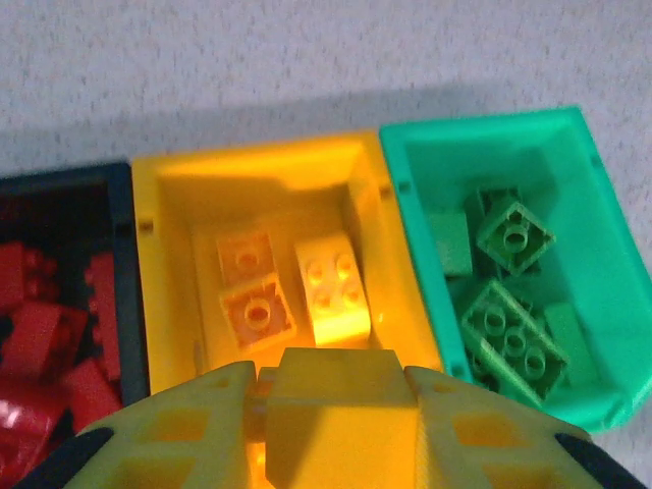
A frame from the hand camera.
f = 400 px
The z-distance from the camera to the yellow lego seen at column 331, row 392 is 7.6 centimeters.
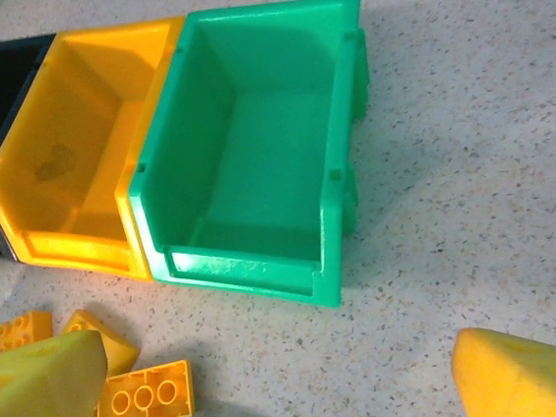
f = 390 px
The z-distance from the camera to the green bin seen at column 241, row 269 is 22.4 centimeters.
